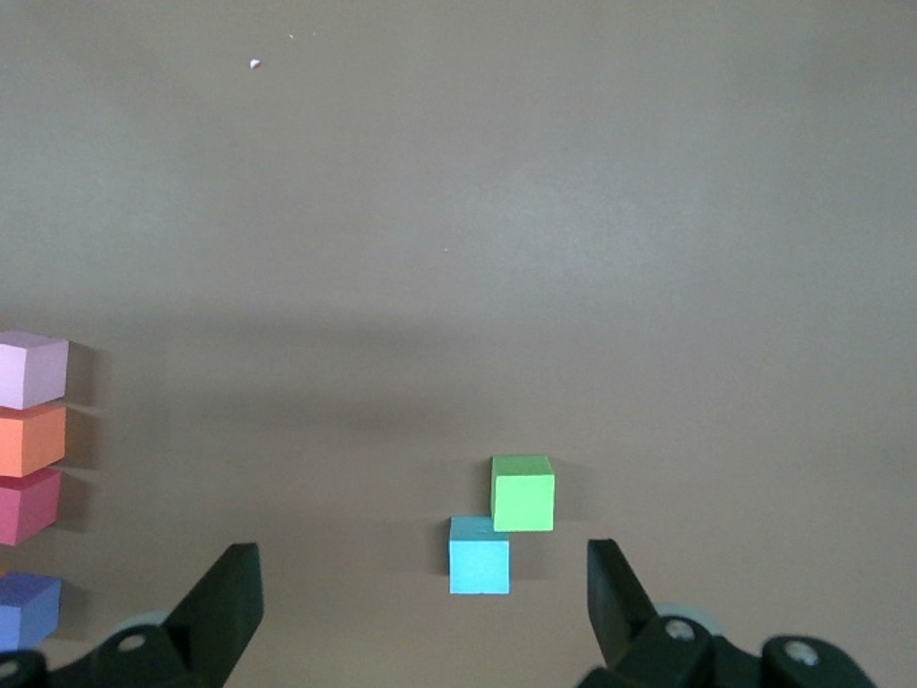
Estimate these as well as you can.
The side of the image the pink block at 30,498 must move toward to reach the green cube at 520,479 is the right.
Sliding the pink cube at 33,359 over to the light blue cube at 479,551 would move it in the image in this vertical direction: down.
In camera directions, the pink block at 30,498 must be moved to the orange cube at 33,430 by 0.013 m to the right, 0.073 m up and 0.013 m back.
In order to be centred horizontally, the pink cube at 33,359 would have to be shifted to the right.
Carrying the light blue cube at 479,551 to the pink cube at 33,359 means a horizontal move to the left in the frame.
